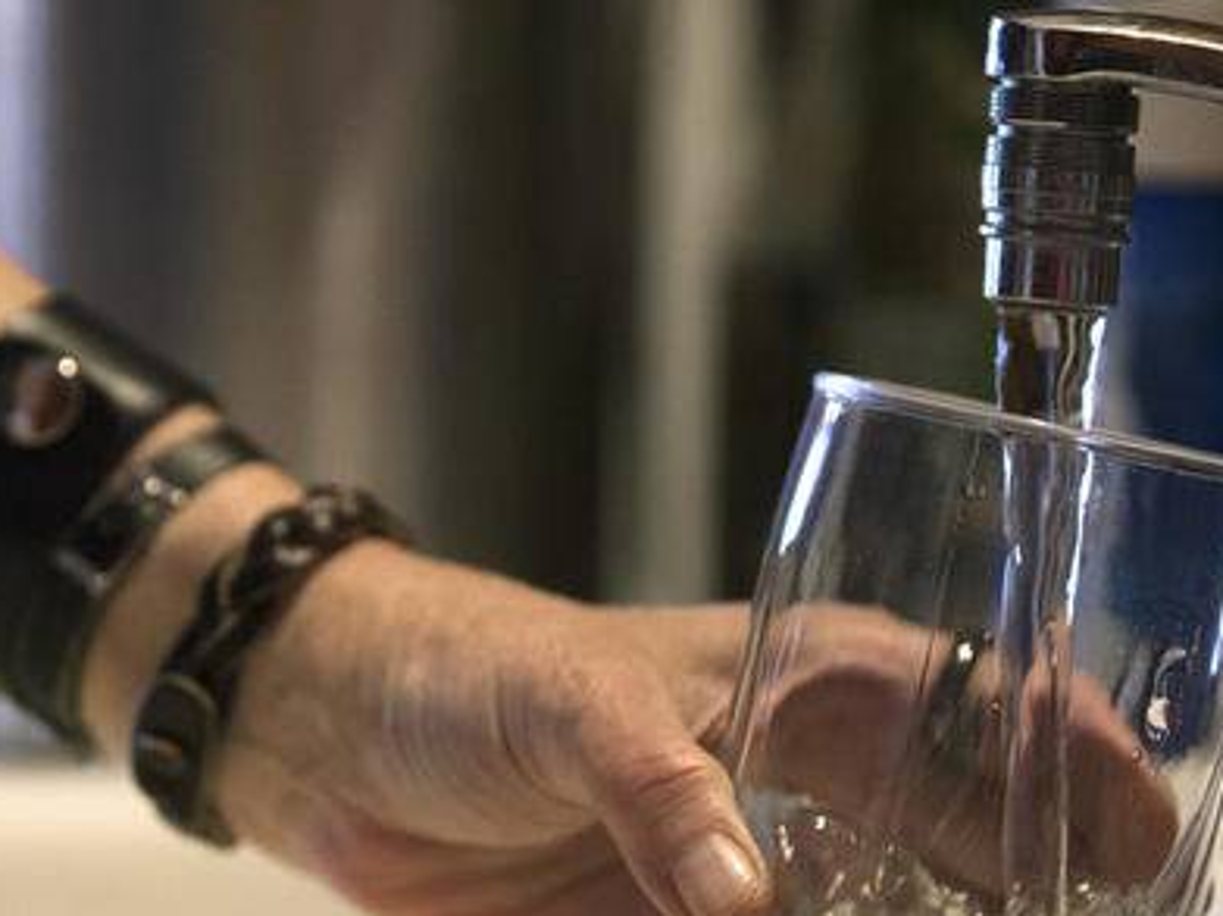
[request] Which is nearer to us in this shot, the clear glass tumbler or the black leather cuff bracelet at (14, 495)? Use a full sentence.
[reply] In this photo, of the clear glass tumbler and the black leather cuff bracelet at (14, 495), the one closer to the camera is the clear glass tumbler.
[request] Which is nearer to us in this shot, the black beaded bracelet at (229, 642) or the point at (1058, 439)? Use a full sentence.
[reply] In this photo, of the black beaded bracelet at (229, 642) and the point at (1058, 439), the one closer to the camera is the point at (1058, 439).
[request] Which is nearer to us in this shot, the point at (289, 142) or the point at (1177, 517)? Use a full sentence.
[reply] In this photo, of the point at (289, 142) and the point at (1177, 517), the one closer to the camera is the point at (1177, 517).
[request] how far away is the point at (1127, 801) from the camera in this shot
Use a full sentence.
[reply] The picture puts the point at (1127, 801) at a depth of 0.848 metres.
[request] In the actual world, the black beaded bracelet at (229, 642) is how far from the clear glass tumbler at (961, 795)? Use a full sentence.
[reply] The segment joining the black beaded bracelet at (229, 642) and the clear glass tumbler at (961, 795) has a length of 0.213 metres.
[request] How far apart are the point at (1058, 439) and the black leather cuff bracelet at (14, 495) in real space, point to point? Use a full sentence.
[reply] Taking depth into account, the point at (1058, 439) and the black leather cuff bracelet at (14, 495) are 0.285 metres apart.
